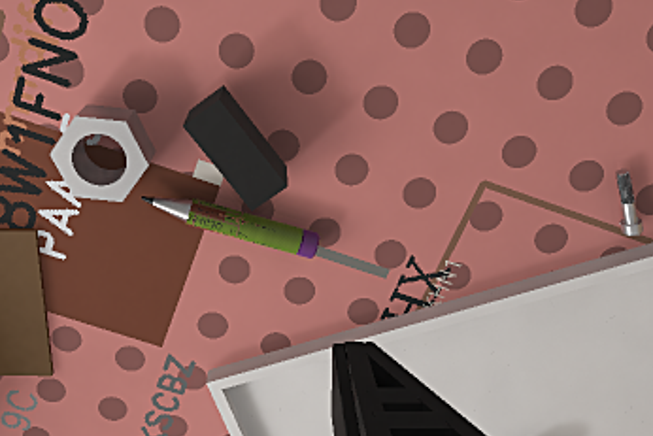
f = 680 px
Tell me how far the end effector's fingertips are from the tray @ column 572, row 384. 0.317 m
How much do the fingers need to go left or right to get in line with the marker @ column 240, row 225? 0.012 m to the right
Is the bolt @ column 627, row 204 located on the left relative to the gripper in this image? No
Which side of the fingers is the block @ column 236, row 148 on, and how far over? 0.011 m to the right
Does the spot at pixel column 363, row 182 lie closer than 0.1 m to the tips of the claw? No
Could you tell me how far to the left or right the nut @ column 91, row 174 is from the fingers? 0.057 m to the left
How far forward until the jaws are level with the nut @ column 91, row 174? 0.196 m
